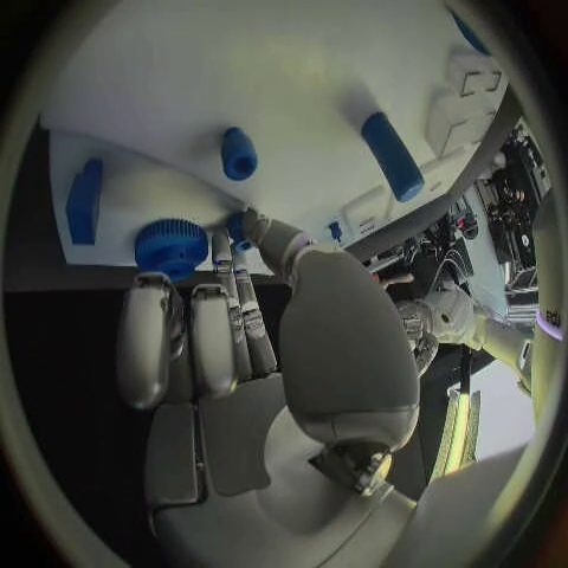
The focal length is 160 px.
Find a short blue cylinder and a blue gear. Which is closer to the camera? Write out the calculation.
Short blue cylinder: at (240, 153), depth ≈ 5.0 cm
Blue gear: at (172, 245), depth ≈ 9.7 cm
Comparison: 5.0 < 9.7
Closer to the camera: short blue cylinder
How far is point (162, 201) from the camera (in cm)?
7.4
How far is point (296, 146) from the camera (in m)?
0.069
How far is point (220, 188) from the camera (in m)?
0.083
